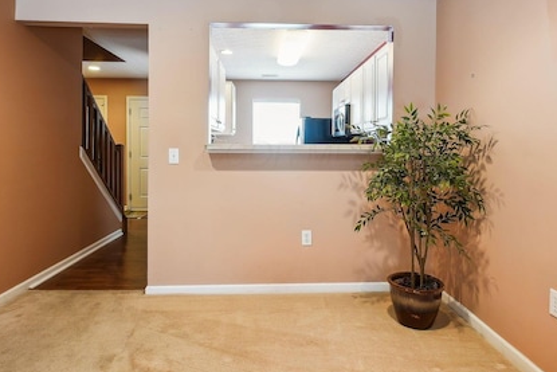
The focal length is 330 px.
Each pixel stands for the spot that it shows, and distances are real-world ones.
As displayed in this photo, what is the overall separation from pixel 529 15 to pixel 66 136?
367cm

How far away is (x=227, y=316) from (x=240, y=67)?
6.56ft

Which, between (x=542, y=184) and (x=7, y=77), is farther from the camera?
(x=7, y=77)

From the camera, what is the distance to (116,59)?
422 cm

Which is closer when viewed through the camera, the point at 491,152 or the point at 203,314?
the point at 491,152

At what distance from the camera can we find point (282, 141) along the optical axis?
2.61 meters

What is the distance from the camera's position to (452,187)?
1887mm

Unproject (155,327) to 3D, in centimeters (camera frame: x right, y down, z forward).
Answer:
(-77, 86, 217)

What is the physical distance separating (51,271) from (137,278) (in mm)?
759

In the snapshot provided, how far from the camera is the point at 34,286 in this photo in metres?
2.77

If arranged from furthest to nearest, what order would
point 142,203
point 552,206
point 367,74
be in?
1. point 142,203
2. point 367,74
3. point 552,206

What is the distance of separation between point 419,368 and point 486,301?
0.63 meters

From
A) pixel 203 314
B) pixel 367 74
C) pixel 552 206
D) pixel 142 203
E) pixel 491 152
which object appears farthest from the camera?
pixel 142 203

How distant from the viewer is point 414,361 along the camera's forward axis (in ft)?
5.92

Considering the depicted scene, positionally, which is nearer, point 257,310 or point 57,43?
point 257,310

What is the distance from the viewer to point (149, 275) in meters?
2.60

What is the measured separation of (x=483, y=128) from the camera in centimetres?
192

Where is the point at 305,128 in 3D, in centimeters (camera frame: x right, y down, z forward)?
(23, -50, 274)

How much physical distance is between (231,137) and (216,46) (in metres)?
0.77

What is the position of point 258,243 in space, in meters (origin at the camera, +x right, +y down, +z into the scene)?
(-0.15, 0.43, 2.60)

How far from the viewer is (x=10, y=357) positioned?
1888 millimetres

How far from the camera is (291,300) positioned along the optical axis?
251 centimetres

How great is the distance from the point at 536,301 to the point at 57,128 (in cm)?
372
